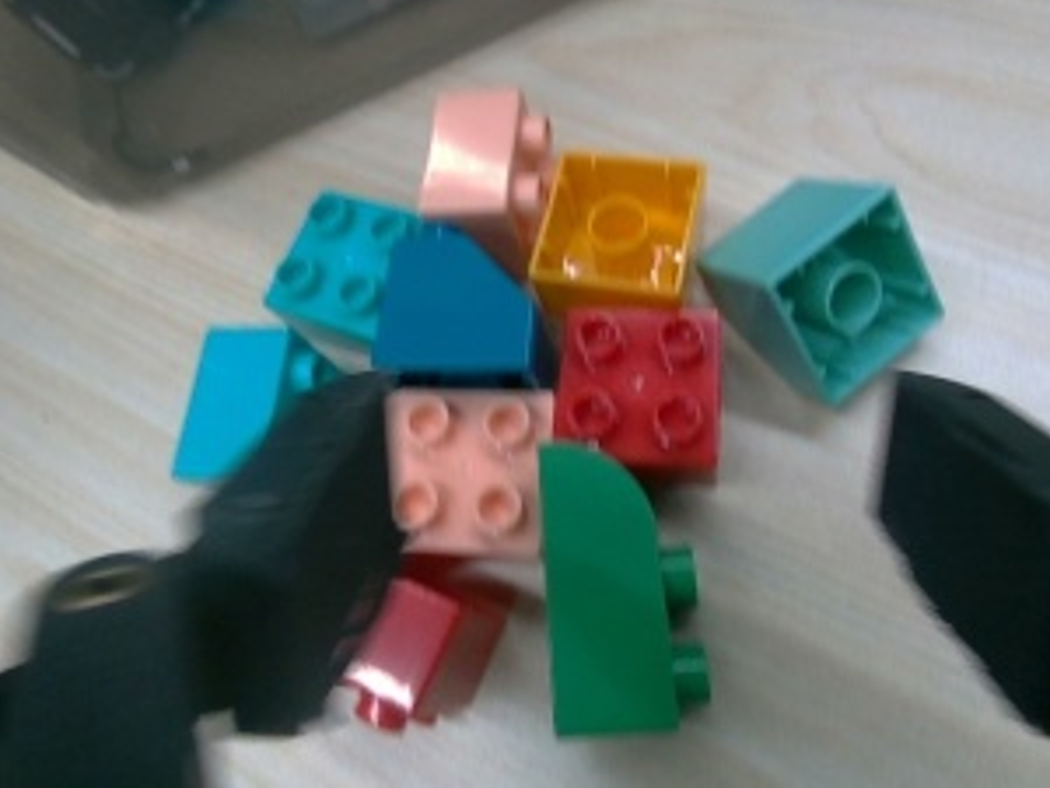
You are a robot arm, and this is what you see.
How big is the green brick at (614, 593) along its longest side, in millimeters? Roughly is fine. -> 42 millimeters
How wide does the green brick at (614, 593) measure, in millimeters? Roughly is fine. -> 24 millimeters
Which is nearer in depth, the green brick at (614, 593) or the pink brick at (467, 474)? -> the green brick
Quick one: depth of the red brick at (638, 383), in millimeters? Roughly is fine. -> 148 millimeters
